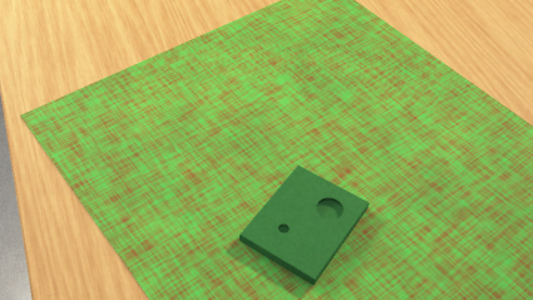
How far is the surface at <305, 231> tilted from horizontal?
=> 0°
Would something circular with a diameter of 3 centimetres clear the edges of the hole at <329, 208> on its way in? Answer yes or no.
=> No
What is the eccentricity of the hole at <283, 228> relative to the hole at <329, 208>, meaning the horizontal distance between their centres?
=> 4 centimetres
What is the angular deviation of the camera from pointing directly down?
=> 42°
